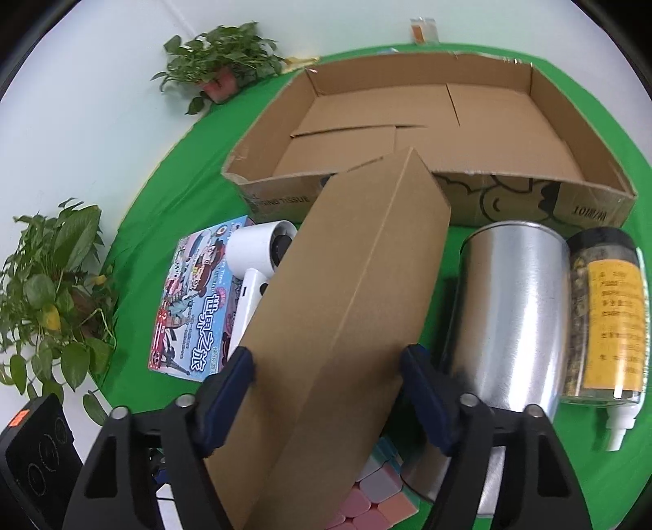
Query: Could you tell me how far apart the surface at (159, 129) and the surface at (313, 188) really are, in centimetres? Return JSON.
Result: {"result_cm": 100.8}
Query: Find the distance between the surface at (524, 372) and the surface at (494, 246). I need it in centimetres. Return JSON.
Result: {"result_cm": 7.5}
Query: Of the surface at (159, 129) and the surface at (524, 372), which is a longer way from the camera? Return JSON.
Result: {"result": "surface at (159, 129)"}
